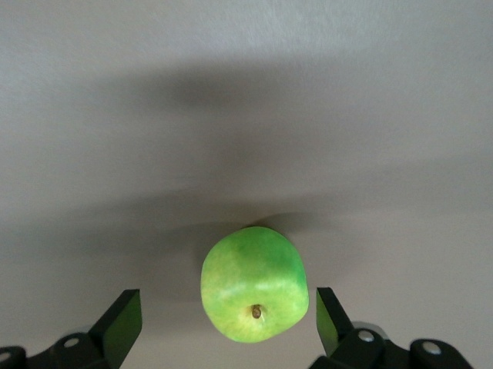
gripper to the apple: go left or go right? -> right
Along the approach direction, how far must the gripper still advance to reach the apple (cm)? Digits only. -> 3.0
